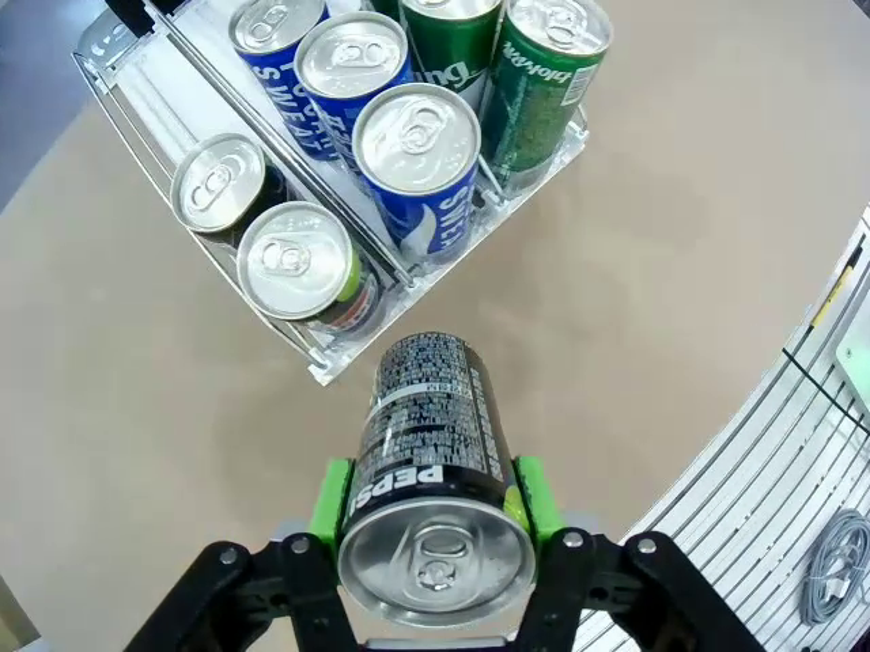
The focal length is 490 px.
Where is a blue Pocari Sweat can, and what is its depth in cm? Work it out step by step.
Position in the image: (418, 129)
Edges: (359, 164), (475, 178)
Apparent size = sqrt((475 - 359)^2 + (178 - 164)^2) = 117 px
Real size: about 4.8 cm
Depth = focal length * real size / apparent size = 490 * 4.8 / 117 = 20.1 cm
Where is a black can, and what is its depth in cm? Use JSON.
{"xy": [224, 182], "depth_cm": 20.8}
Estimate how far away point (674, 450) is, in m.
0.312
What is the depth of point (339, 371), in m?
0.317
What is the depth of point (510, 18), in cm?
18.9
